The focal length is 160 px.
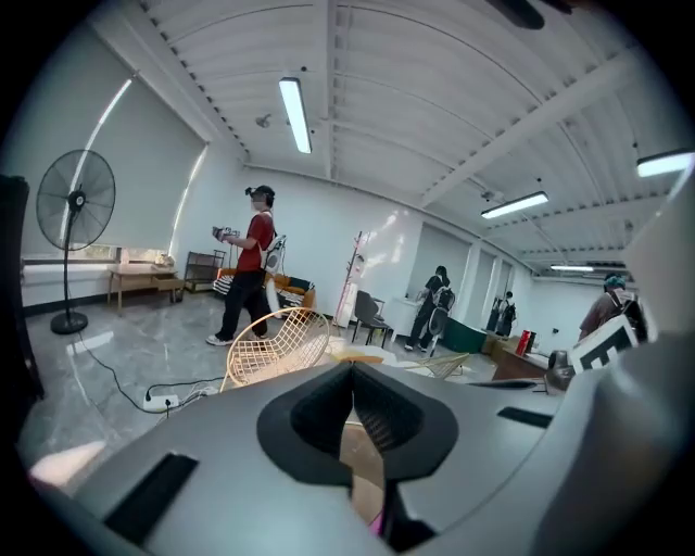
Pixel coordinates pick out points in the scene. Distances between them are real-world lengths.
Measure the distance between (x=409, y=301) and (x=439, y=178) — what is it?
7.231ft

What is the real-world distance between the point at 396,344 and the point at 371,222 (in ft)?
7.844

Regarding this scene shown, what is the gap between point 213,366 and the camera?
40.66 inches

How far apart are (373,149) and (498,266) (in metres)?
4.210

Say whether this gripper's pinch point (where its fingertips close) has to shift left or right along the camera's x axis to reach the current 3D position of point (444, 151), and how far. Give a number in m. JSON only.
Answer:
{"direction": "right", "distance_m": 1.248}

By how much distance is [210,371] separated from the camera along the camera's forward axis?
95.8cm

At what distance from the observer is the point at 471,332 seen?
284.8 centimetres

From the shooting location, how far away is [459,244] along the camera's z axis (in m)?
3.440

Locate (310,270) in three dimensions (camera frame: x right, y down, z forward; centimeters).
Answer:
(-77.1, -16.0, 314.3)

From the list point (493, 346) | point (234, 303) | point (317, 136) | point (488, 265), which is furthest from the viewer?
point (488, 265)

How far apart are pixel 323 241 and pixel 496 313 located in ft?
16.283

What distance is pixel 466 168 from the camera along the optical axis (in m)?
1.694

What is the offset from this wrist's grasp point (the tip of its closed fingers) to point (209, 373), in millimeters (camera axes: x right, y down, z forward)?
(-1103, 680, 833)

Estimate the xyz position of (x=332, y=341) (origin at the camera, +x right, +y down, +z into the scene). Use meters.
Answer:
(-0.234, 0.868, 2.194)

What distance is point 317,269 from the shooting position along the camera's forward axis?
315.2 centimetres

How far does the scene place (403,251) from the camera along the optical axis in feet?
10.672

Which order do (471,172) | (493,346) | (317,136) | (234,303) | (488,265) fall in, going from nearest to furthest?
(234,303), (471,172), (317,136), (493,346), (488,265)

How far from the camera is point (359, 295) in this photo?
226.0 cm

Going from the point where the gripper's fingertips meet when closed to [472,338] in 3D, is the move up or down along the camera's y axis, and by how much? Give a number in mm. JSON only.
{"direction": "down", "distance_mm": 1185}

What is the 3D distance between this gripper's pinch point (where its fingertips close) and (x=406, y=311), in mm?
2964

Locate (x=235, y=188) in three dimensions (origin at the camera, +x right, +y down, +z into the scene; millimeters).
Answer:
(-2531, -2011, 2930)

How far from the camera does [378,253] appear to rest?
10.561 ft

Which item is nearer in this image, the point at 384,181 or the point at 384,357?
the point at 384,357

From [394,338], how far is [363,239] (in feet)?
6.484

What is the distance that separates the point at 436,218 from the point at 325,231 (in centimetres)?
243.6

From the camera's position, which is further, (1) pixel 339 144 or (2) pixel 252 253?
(1) pixel 339 144
